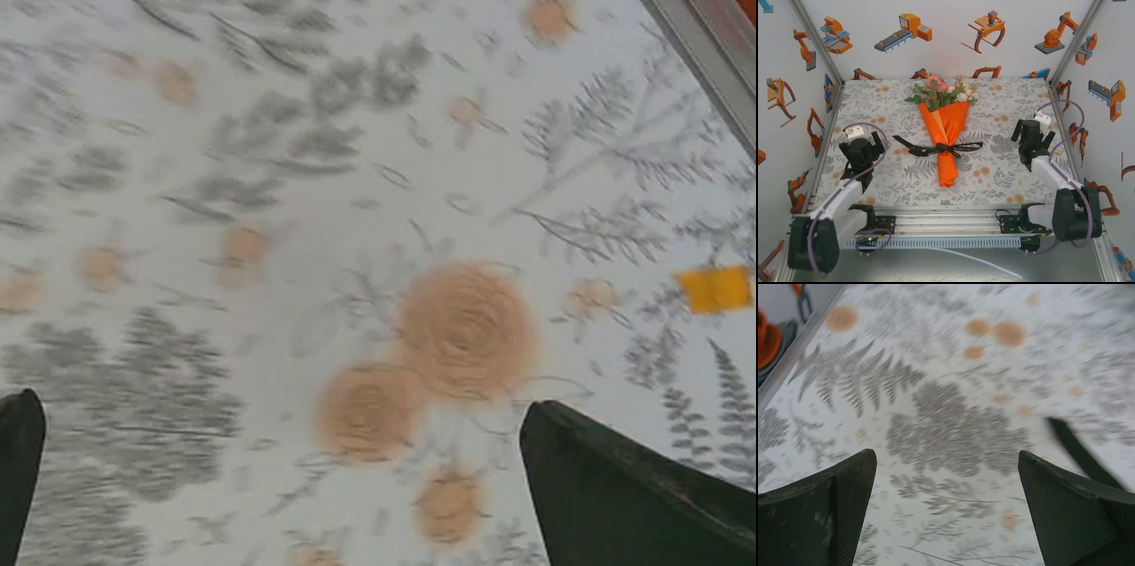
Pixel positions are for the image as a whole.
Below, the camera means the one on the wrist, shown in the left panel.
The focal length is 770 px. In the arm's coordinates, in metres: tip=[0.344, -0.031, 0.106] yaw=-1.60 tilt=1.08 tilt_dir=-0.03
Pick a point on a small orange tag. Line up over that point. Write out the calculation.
Small orange tag: at (715, 287)
Spot straight below the gripper: (283, 444)
Offset right in the image ≈ 0.146 m
Offset up in the image ≈ 0.052 m
Image right, in the arm's axes = (cos(yaw), sin(yaw)) = (cos(-1.60), sin(-1.60)) = (-0.029, -1.000)
Image up, in the arm's axes = (-sin(yaw), cos(yaw)) = (1.000, -0.029)
Move = offset right × image right + offset up × image up = 0.146 × (-0.029, -1.000) + 0.052 × (1.000, -0.029) = (0.048, -0.148) m
New position = tip + move = (0.344, -0.031) + (0.048, -0.148) = (0.392, -0.179) m
Distance to move = √(0.048² + (-0.148)²) = 0.156 m
Lined up before moving (within 0.02 m)? 0.156 ≥ 0.02, so no
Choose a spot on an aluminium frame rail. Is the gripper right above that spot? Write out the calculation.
Aluminium frame rail: at (725, 71)
Spot straight below the gripper: (283, 444)
Offset right in the image ≈ 0.162 m
Offset up in the image ≈ 0.136 m
Image right, in the arm's axes = (cos(yaw), sin(yaw)) = (cos(-1.60), sin(-1.60)) = (-0.029, -1.000)
Image up, in the arm's axes = (-sin(yaw), cos(yaw)) = (1.000, -0.029)
Move = offset right × image right + offset up × image up = 0.162 × (-0.029, -1.000) + 0.136 × (1.000, -0.029) = (0.131, -0.166) m
New position = tip + move = (0.344, -0.031) + (0.131, -0.166) = (0.475, -0.197) m
Distance to move = √(0.131² + (-0.166)²) = 0.211 m
Lined up (within 0.02 m)? 0.211 ≥ 0.02, so no
